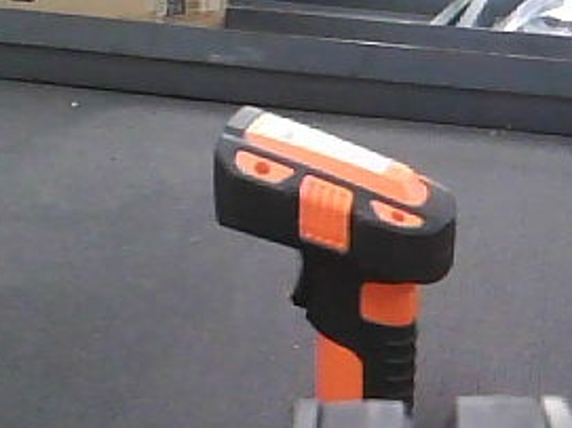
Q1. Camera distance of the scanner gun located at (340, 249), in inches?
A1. It's about 16.4 in away.

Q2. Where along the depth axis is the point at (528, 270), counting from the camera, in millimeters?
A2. Roughly 735 mm.

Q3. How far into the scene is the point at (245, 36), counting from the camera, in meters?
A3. About 1.079 m.

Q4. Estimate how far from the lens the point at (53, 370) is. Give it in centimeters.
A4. Approximately 62.1 cm.

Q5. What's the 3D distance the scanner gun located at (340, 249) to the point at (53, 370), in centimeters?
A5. About 26.6 cm apart.

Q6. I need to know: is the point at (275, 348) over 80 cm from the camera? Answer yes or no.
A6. No

